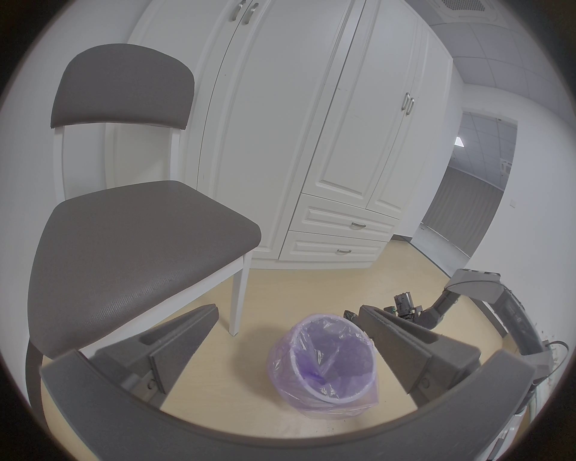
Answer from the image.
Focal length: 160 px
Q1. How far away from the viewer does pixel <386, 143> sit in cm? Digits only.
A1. 60.8

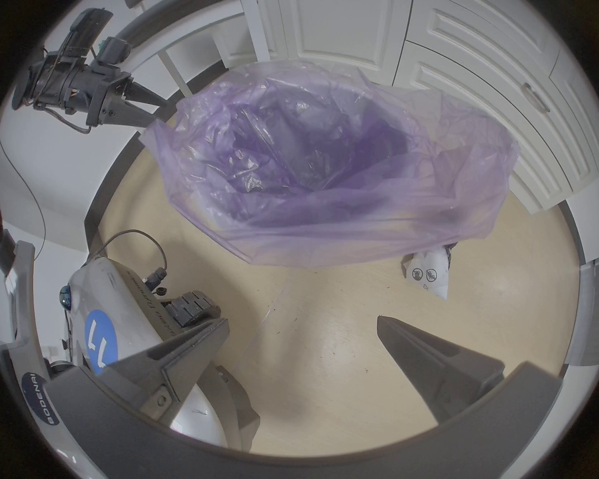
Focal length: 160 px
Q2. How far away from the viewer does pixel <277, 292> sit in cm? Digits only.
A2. 33.3

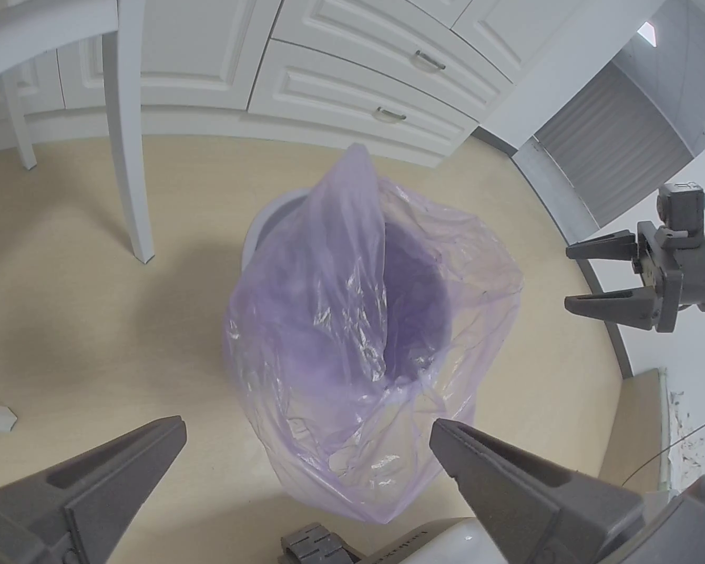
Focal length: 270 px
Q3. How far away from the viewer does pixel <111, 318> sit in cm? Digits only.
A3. 30.1

